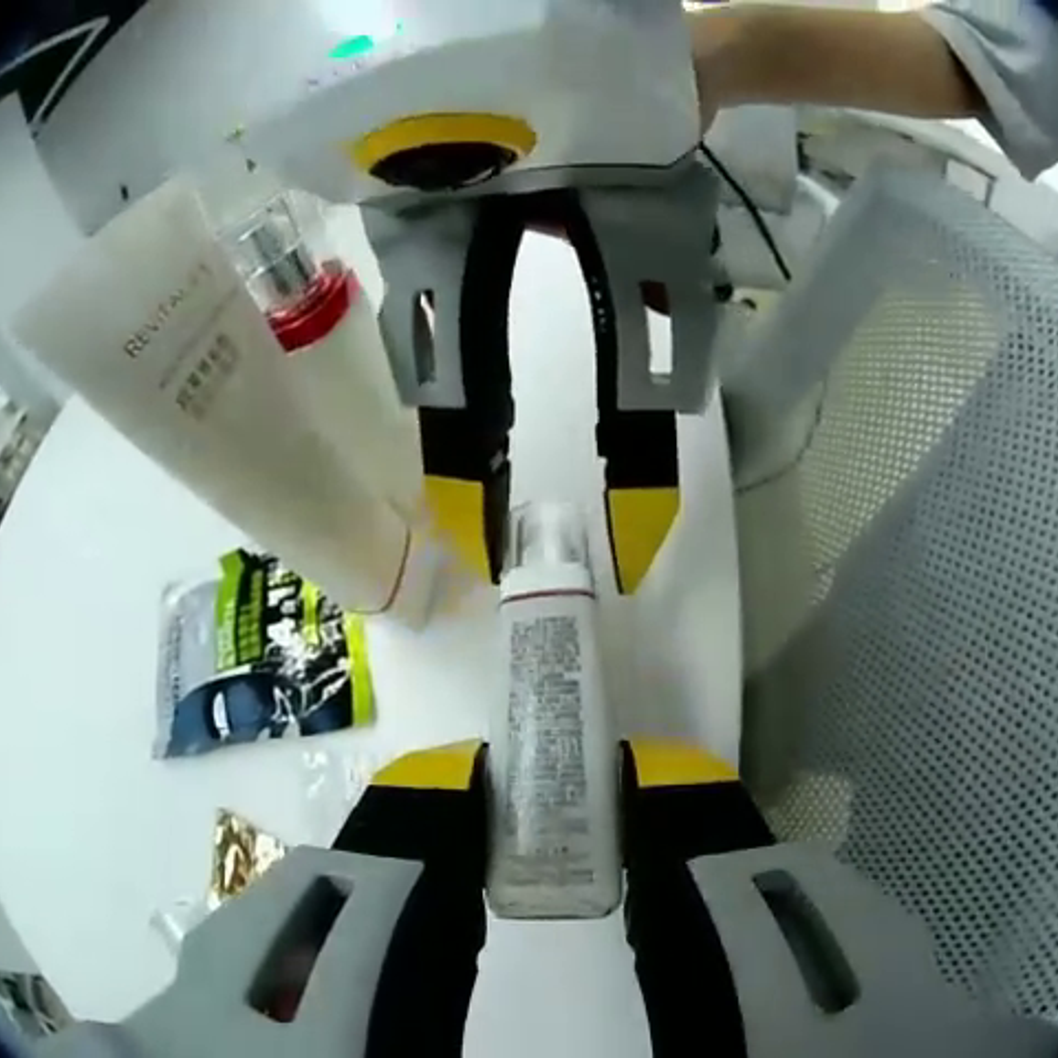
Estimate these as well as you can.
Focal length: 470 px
Q: Does the slim bottle fit in 5 cm of space side to side?
A: yep
Q: Which object has the greater depth, the cream tube or the red collar? Use a full sentence.
A: Of the cream tube and the red collar, the one farther from the camera is the red collar.
Q: Which one is closer to the lens, the slim bottle or the sachet, in this image? Use a full sentence.
A: Measured from the camera, the closer of the slim bottle and the sachet is the slim bottle.
Q: how far is it the red collar located at (309, 316) to the sachet located at (261, 653)
No need to be exact. Use a full sentence.
A: Taking depth into account, the red collar and the sachet are 17 cm apart.
